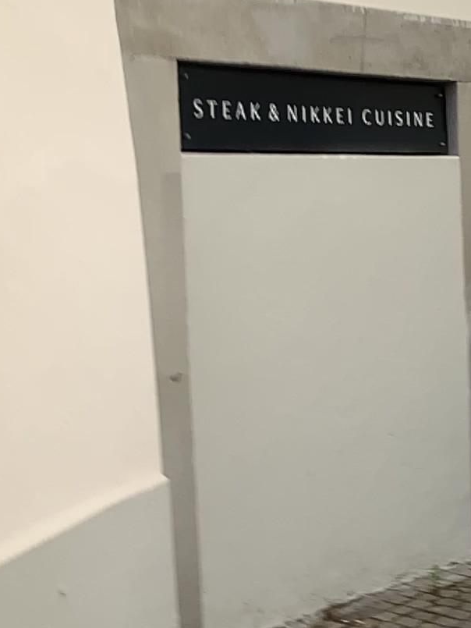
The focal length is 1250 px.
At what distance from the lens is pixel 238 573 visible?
410 centimetres

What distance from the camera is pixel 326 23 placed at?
4312mm

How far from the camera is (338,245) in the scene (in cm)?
443

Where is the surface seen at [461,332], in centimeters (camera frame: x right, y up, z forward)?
(89, -8, 488)

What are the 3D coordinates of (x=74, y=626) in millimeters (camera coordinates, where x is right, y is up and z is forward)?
(-403, -783, 3204)

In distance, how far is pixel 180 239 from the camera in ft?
12.8

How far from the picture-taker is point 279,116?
4.34m

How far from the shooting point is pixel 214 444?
13.1 feet

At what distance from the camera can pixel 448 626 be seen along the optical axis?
4.18 metres

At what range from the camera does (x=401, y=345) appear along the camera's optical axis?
4672 millimetres

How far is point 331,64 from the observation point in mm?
4355
